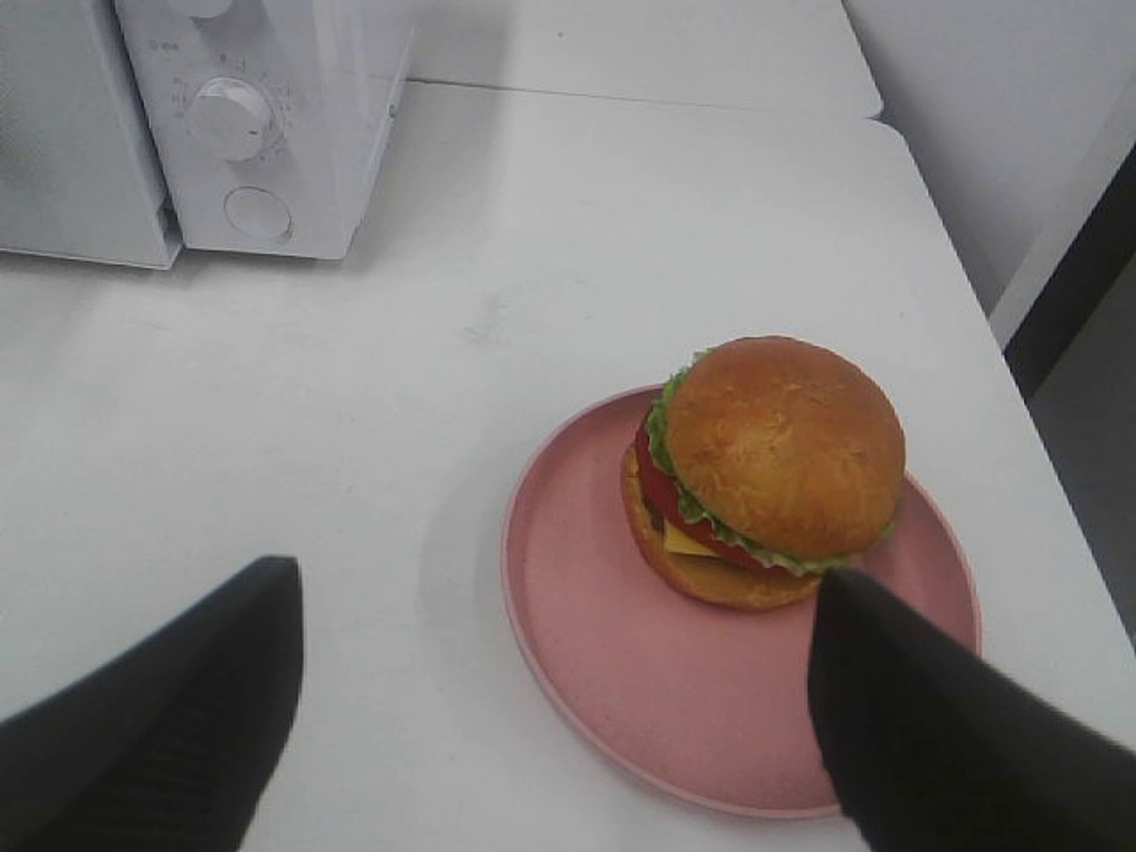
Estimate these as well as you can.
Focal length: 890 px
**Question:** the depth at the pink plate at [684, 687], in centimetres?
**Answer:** 34.9 centimetres

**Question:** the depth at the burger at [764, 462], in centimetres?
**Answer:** 32.7 centimetres

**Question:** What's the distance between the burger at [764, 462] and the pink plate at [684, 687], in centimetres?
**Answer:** 9.6 centimetres

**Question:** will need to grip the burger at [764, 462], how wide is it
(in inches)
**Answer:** 4.5 inches

